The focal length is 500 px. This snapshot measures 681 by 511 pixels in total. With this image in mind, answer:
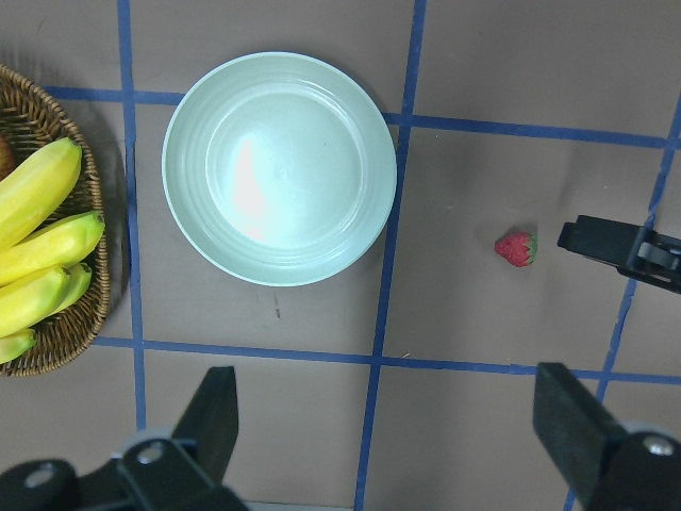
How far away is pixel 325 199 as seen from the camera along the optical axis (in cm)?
44.8

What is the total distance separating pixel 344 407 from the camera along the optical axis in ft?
1.718

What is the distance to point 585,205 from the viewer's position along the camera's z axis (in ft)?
1.505

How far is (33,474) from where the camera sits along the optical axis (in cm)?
9.1

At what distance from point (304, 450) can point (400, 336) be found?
6.68 inches

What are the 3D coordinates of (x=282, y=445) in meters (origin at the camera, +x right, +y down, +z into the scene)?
(-0.072, 0.207, 0.538)

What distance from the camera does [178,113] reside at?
40.4 cm

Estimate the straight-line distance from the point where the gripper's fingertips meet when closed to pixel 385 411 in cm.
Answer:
38.9

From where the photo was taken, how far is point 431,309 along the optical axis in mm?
490

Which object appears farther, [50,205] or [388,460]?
[388,460]

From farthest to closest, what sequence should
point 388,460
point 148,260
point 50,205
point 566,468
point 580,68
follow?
point 388,460, point 148,260, point 580,68, point 50,205, point 566,468

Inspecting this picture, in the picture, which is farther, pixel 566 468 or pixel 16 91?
pixel 16 91

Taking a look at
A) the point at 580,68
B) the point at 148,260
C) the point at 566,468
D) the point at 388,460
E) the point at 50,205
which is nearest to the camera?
the point at 566,468

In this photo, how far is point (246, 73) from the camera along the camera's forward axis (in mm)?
405

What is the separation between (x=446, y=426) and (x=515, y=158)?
0.944ft

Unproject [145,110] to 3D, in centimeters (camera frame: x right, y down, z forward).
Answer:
(-17.6, -12.4, 42.8)

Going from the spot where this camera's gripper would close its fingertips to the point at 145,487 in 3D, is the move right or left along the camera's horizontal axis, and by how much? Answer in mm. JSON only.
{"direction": "left", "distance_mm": 48}

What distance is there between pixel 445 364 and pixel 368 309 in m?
0.101

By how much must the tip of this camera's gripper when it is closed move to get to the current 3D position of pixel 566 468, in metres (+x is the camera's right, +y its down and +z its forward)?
(0.042, 0.015, -0.036)

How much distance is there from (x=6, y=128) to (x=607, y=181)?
0.532 m

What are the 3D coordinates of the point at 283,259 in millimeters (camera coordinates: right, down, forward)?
(-60, 5, 458)

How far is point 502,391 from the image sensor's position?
52.0 centimetres

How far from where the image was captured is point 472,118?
43.3 cm

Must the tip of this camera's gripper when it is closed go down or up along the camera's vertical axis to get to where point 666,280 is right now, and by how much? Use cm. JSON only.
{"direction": "up", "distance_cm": 2.2}

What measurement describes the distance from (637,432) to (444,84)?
36.7 cm

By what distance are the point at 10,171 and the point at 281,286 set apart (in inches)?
9.67

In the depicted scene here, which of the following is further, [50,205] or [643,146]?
[643,146]
